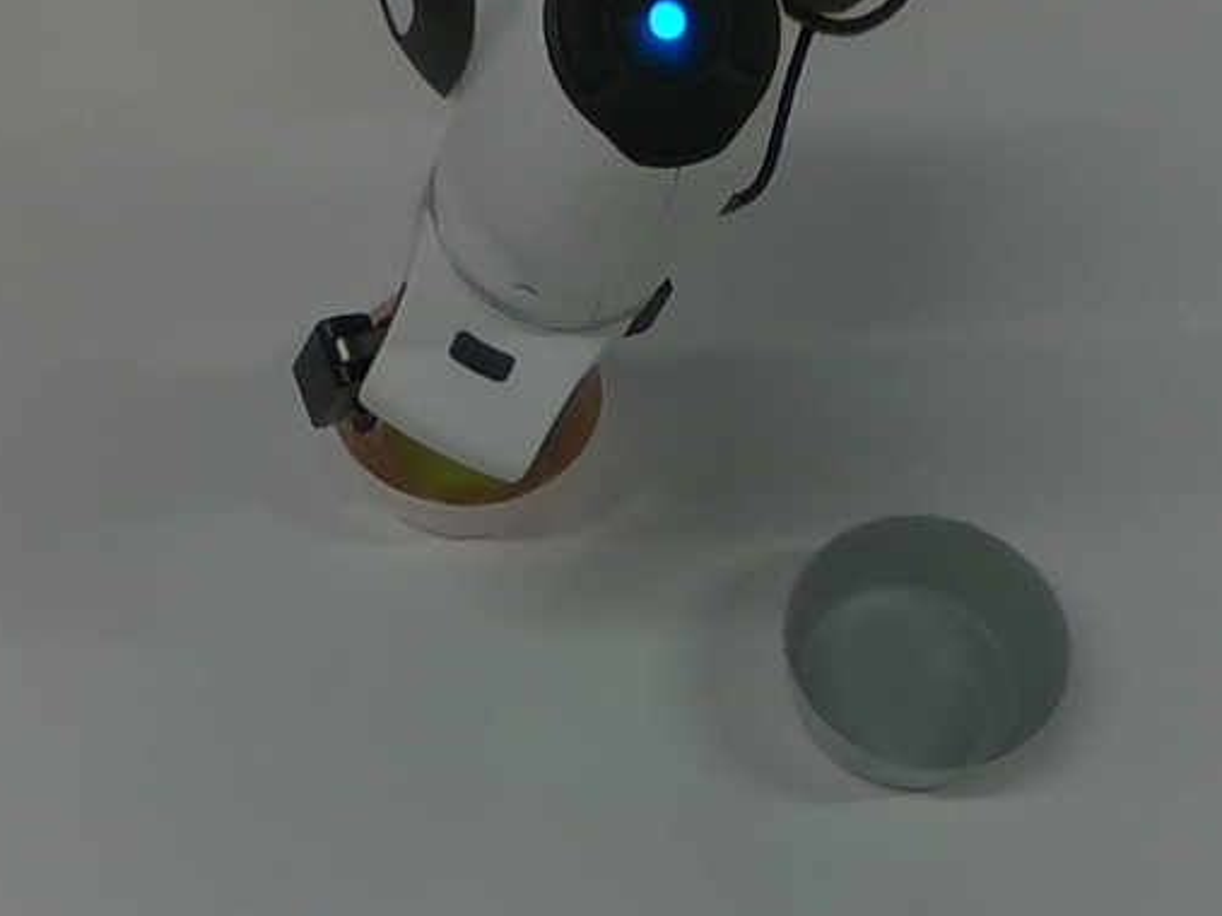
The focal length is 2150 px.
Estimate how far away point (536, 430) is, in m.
0.721
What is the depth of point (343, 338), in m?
0.811
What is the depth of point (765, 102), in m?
0.602
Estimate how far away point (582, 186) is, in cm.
60.4
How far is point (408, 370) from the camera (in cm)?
71.5
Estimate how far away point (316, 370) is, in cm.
83.2
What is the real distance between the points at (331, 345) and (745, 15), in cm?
26.3
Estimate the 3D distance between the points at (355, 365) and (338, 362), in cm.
0.7
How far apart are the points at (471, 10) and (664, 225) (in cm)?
8.5
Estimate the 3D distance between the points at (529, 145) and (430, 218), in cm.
11.0
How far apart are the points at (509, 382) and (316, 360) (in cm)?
13.8
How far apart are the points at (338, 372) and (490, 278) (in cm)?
13.3
